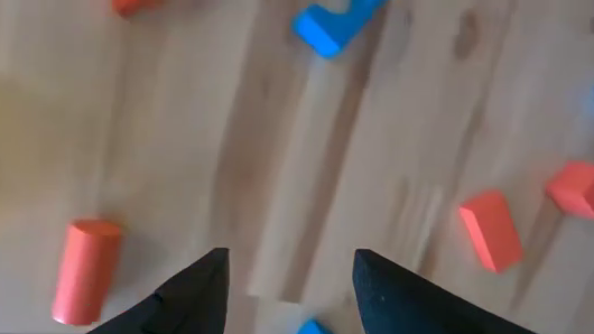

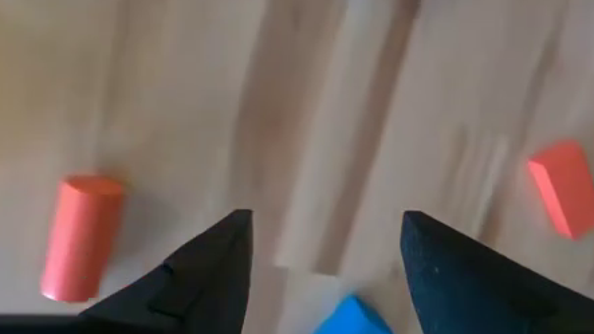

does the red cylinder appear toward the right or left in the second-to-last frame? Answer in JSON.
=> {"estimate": "left"}
